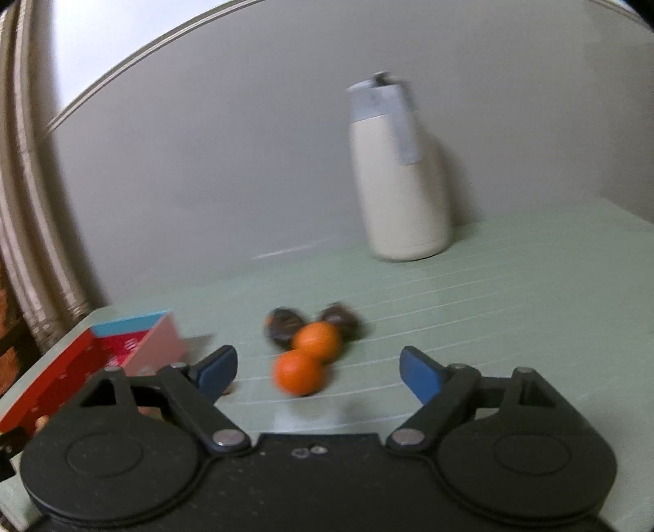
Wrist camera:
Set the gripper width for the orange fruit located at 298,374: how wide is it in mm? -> Something like 43 mm.
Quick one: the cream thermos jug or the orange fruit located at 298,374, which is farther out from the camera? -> The cream thermos jug, I'd say.
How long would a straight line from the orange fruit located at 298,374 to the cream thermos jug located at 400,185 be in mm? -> About 277 mm apart.
